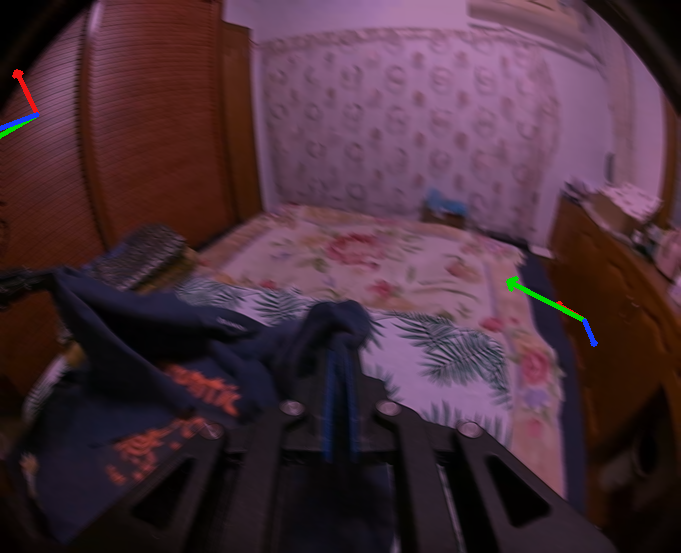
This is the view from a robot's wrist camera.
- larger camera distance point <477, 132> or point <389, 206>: point <389, 206>
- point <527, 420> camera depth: 43 cm
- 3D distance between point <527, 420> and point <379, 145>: 183 cm
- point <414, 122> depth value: 149 cm
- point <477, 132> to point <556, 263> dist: 105 cm
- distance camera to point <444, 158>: 156 cm
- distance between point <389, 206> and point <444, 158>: 56 cm
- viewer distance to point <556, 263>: 139 cm
